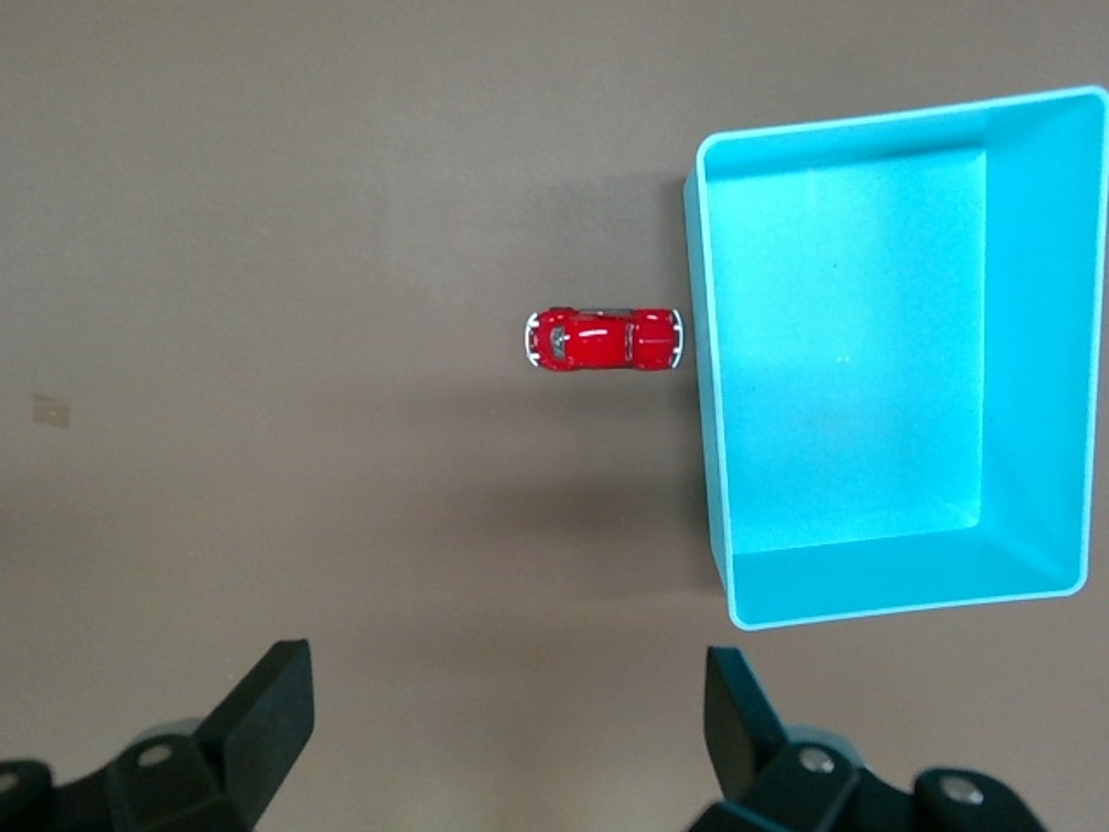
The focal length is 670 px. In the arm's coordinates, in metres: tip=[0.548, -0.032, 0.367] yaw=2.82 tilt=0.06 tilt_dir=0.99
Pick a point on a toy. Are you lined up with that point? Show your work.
Toy: pixel (567, 338)
Where the gripper would land: (547, 411)
Offset right in the image ≈ 0.016 m
Offset up in the image ≈ 0.059 m
Image right, in the arm's axes = (cos(yaw), sin(yaw)) = (cos(2.82), sin(2.82)) = (-0.949, 0.316)
Image up, in the arm's axes = (-sin(yaw), cos(yaw)) = (-0.316, -0.949)
Move = offset right × image right + offset up × image up = 0.016 × (-0.949, 0.316) + 0.059 × (-0.316, -0.949) = (-0.034, -0.051) m
New position = tip + move = (0.548, -0.032) + (-0.034, -0.051) = (0.514, -0.083) m
Distance to move = √((-0.034)² + (-0.051)²) = 0.061 m
Lined up (within 0.02 m)? 0.061 ≥ 0.02, so no
